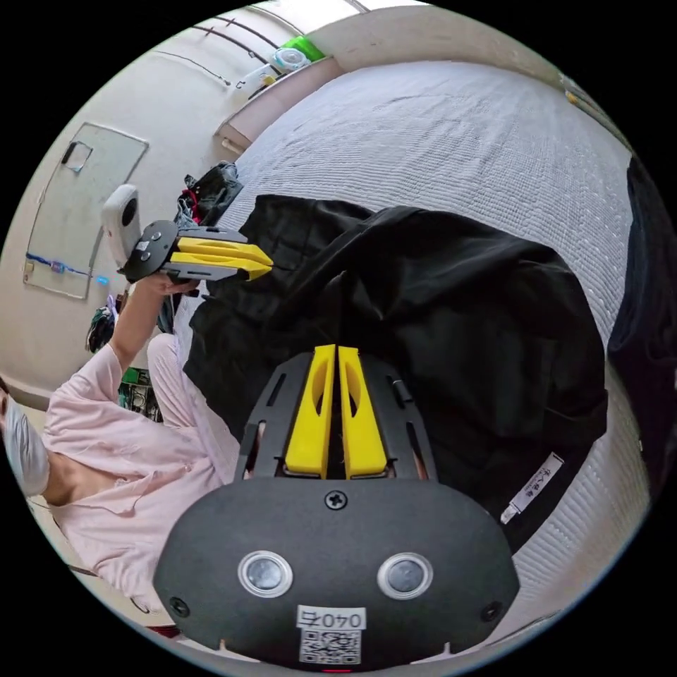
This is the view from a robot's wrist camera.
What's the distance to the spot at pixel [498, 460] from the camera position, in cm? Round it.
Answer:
I'd say 13 centimetres.
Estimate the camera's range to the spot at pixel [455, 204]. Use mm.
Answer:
Its depth is about 208 millimetres.
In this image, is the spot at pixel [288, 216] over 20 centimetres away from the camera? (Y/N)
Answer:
Y.
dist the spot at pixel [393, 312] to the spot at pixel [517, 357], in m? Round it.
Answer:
The distance is about 0.13 metres.
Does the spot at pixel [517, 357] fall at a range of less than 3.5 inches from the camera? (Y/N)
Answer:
N.
